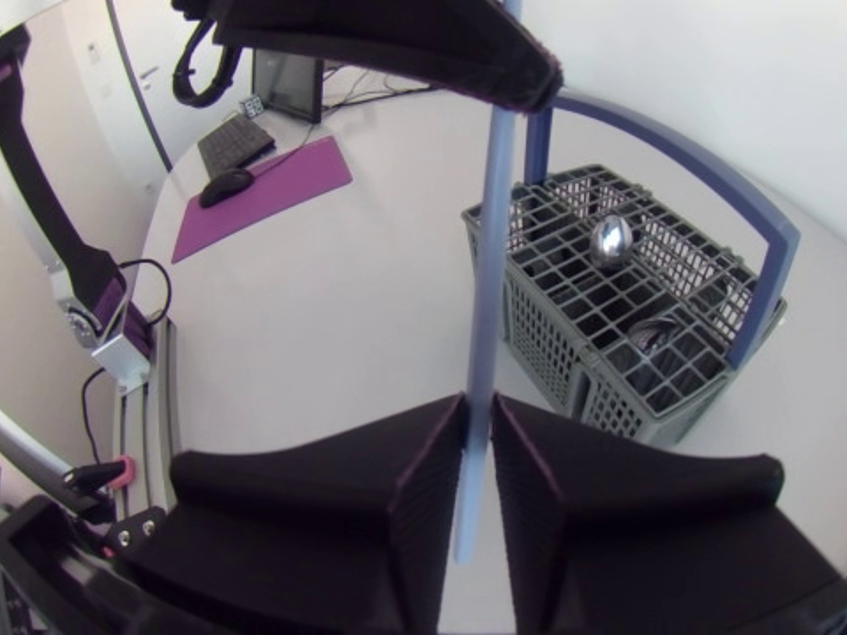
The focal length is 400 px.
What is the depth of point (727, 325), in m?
0.22
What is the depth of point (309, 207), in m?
0.57
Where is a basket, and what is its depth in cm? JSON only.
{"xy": [637, 394], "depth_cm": 19.1}
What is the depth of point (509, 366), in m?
0.35
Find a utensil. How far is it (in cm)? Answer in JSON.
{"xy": [611, 239], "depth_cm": 24.9}
